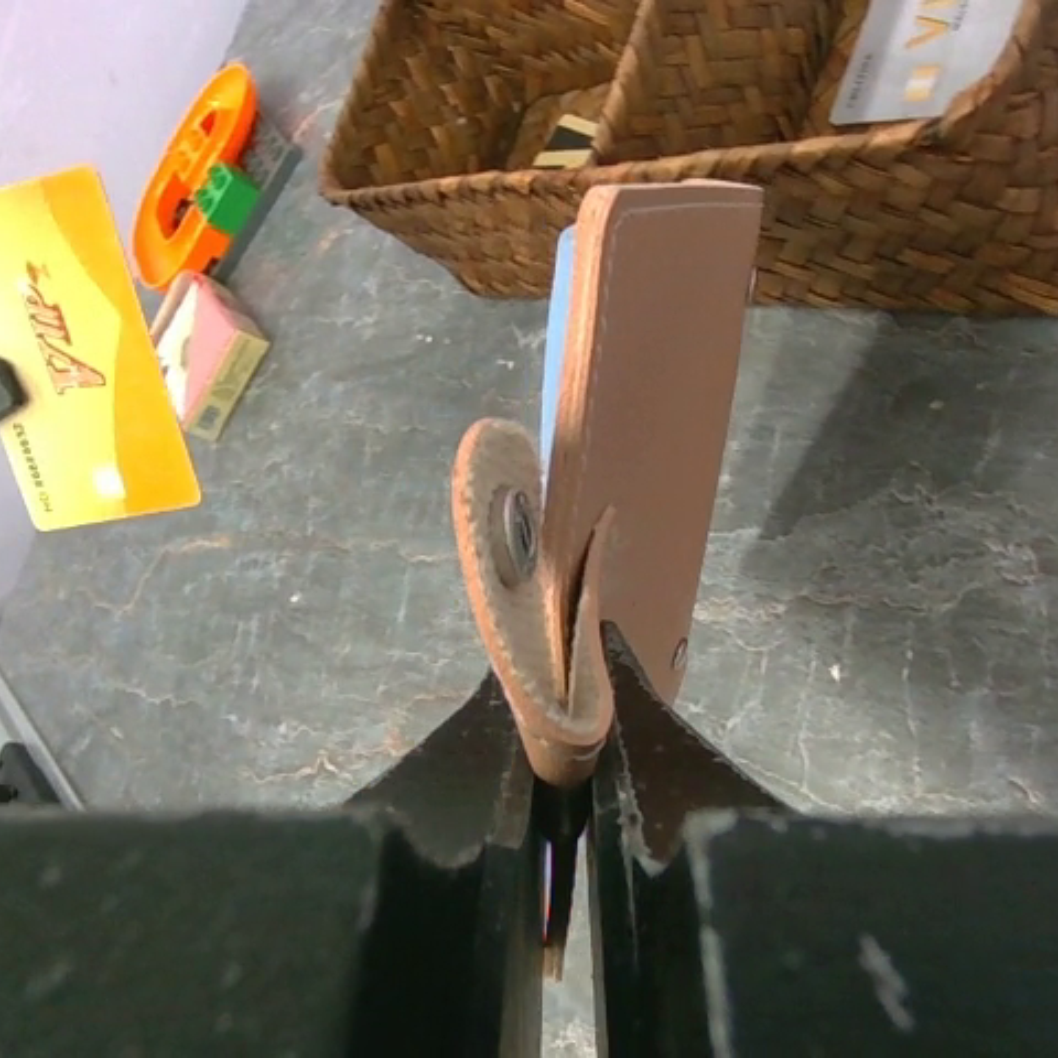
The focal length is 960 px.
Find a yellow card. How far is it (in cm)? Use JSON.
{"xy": [27, 243], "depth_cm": 23.2}
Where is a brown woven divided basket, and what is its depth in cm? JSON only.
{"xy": [962, 214], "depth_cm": 20.7}
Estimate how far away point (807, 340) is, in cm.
28.4
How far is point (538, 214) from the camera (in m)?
0.289
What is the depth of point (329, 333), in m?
0.478
